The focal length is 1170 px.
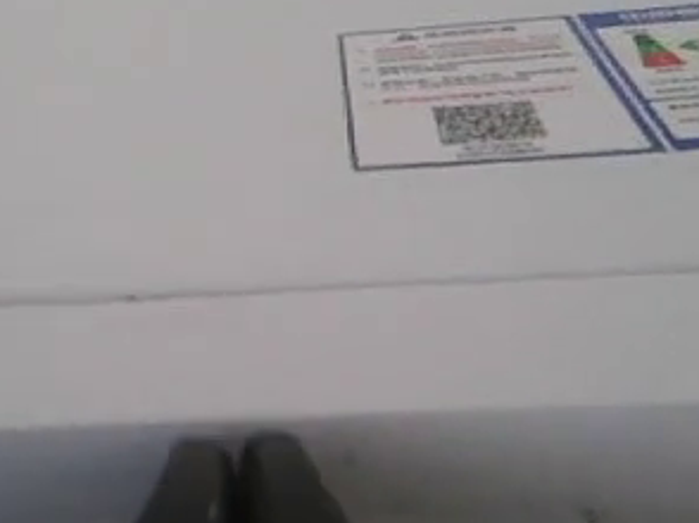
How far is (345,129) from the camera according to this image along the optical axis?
0.190 metres

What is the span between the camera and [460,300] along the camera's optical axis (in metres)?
0.139

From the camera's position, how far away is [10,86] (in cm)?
21.7

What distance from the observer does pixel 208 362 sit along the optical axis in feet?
0.427

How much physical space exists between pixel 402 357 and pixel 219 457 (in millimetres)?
28

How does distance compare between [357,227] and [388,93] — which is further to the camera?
[388,93]

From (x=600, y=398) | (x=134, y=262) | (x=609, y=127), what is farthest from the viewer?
(x=609, y=127)

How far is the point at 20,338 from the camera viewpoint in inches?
5.36

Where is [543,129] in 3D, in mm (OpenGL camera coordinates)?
(30, 21, -186)

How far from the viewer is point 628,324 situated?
13.4 centimetres

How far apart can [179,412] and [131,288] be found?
3.1 centimetres

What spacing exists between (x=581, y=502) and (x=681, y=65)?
0.103m

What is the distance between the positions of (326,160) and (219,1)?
0.092 m

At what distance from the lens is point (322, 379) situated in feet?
0.416

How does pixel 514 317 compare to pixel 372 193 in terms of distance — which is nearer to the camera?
pixel 514 317

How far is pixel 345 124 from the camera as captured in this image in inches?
7.56

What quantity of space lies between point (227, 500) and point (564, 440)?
0.039 meters

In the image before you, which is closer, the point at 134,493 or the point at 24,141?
the point at 134,493

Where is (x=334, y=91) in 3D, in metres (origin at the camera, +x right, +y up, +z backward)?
(-0.003, 0.030, -0.205)

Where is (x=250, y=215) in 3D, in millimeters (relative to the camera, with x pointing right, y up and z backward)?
(-14, 7, -165)

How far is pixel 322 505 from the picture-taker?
10.1 centimetres

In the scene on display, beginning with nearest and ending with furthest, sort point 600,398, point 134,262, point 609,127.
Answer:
point 600,398
point 134,262
point 609,127

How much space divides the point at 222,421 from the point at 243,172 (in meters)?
0.064
